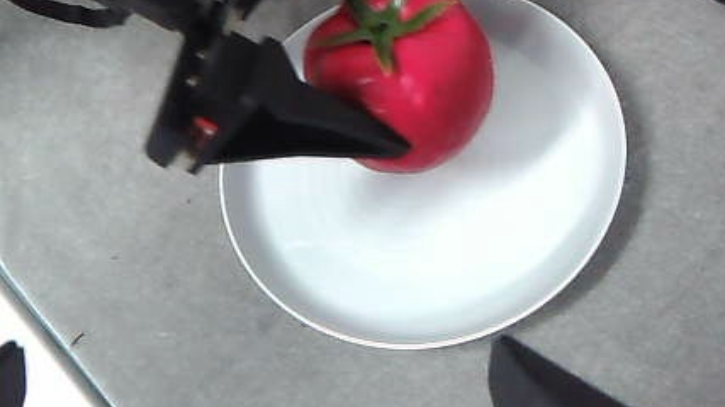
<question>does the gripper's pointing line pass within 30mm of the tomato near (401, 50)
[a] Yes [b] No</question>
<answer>b</answer>
